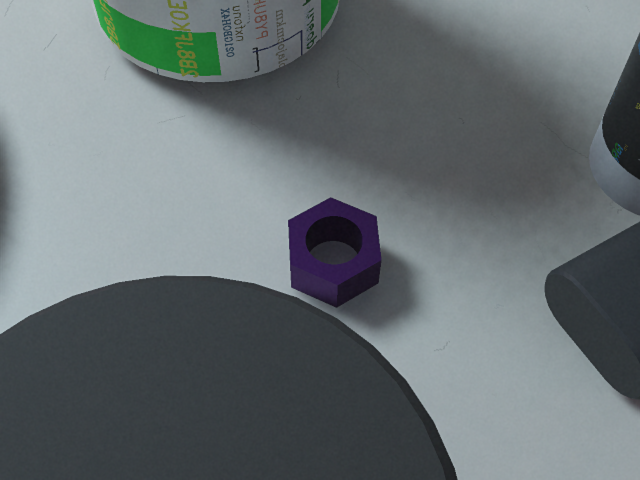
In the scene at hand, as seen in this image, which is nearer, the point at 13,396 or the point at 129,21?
the point at 13,396

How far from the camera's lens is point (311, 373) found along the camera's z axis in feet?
0.395

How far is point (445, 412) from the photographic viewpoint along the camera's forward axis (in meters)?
0.226

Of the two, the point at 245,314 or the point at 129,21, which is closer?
the point at 245,314

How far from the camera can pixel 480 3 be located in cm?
31.1

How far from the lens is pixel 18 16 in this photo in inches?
12.05

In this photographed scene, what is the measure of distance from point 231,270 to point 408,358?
0.191ft

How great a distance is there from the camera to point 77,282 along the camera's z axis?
0.811ft

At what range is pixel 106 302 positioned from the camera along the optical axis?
0.414 ft

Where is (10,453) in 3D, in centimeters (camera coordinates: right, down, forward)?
(-4.2, 2.9, 11.4)

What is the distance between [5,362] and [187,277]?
0.029 m

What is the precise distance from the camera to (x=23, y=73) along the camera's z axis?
291 millimetres

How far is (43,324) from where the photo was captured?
4.89 inches

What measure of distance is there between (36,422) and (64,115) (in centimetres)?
18.4

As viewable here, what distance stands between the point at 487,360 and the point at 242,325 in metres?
0.126

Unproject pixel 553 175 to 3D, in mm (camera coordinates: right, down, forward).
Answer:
(74, -21, 269)

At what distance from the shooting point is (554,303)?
23.7cm

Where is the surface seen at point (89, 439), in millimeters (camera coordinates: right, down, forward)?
(-31, 27, 115)

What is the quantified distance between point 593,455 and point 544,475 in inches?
0.57

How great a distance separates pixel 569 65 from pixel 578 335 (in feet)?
0.354
